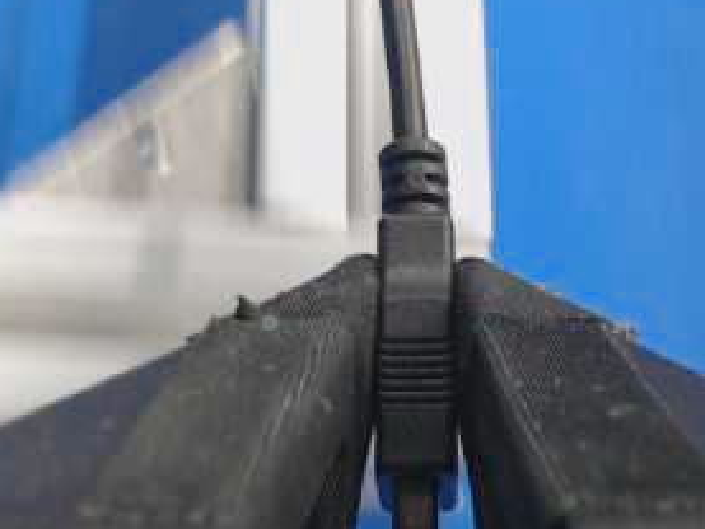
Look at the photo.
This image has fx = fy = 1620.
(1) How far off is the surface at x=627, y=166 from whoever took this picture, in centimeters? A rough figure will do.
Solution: around 25 centimeters
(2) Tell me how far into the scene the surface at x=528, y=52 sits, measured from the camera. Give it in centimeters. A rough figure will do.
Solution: around 25 centimeters
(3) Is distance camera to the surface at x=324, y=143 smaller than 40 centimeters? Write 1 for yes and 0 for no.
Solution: 1
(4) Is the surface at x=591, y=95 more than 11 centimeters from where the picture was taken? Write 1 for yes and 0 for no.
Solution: 1
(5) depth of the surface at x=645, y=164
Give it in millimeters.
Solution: around 246 millimeters
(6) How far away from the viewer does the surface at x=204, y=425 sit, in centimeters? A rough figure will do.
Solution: around 9 centimeters
